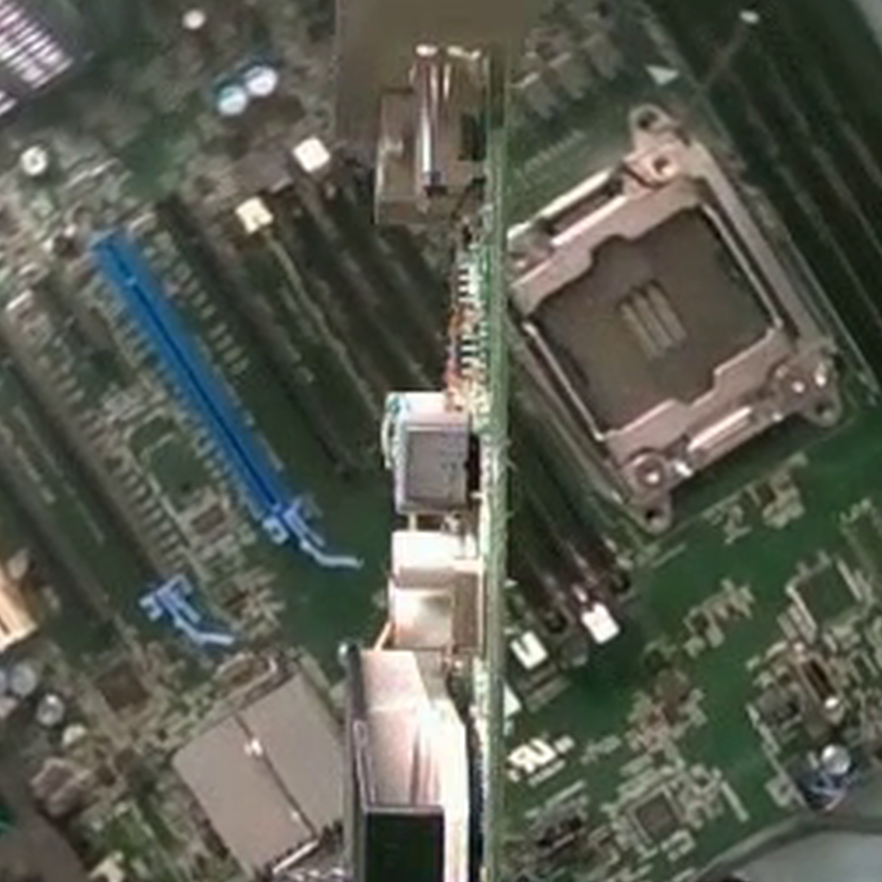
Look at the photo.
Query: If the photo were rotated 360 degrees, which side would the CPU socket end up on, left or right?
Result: Right.
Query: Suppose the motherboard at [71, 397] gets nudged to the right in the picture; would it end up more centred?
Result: Yes.
